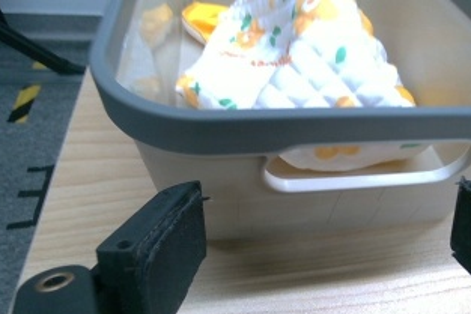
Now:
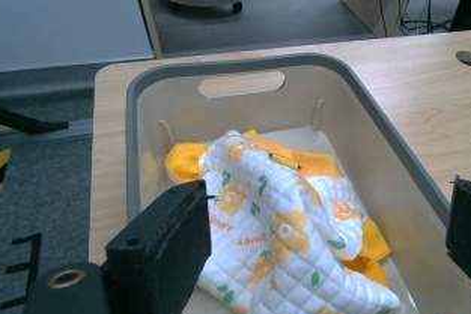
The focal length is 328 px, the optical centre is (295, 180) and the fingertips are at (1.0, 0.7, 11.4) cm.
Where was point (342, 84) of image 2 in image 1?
out of view
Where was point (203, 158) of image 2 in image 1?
[224, 13]
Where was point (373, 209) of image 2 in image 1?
[409, 81]
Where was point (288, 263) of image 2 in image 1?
[308, 35]
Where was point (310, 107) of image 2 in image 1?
out of view
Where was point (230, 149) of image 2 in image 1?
out of view
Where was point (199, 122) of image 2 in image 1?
out of view
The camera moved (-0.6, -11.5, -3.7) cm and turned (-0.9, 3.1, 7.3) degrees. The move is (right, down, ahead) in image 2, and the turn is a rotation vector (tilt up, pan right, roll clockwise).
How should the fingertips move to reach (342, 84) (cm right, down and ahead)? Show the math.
Same point in image 1: out of view, so can't triangulate
Depth ~ 31.4 cm
Right of the camera = (x - centre x) * depth / focal length = (342 - 295) * 31.4 / 328 = 4.5 cm
Down from the camera = (y - centre y) * depth / focal length = (84 - 180) * 31.4 / 328 = -9.2 cm
From the fingertips = (right, down, depth) - fingertips = (4.5, -9.2, 31.4) - (1.0, 0.7, 11.4) = (3.5, -9.9, 20.0) cm
Between the fingers? no
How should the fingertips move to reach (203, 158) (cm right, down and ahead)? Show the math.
Same point in image 1: (224, 13)
Lens distortion: small
Corrected for the turn = (224, 13) rotated by (0.9, -3.1, -7.3) degrees = (183, 16)
Shift in y = 16 - 158 = -142 px
Pixels from centre = 16 - 180 = -164 px
Depth = (focal length * move down - pixels from centre * move ahead) / shift = (328 * (-11.5) - (-164) * (-3.7)) / (-142) = (-3772 - 606.8) / (-142) = -4378.8 / (-142) = 30.8 cm
Right of the camera = (x - centre x) * depth / focal length = (203 - 295) * 30.8 / 328 = -8.6 cm
Down from the camera = (y - centre y) * depth / focal length = (158 - 180) * 30.8 / 328 = -2.1 cm
From the fingertips = (right, down, depth) - fingertips = (-8.6, -2.1, 30.8) - (1.0, 0.7, 11.4) = (-9.6, -2.8, 19.4) cm
Between the fingers? no
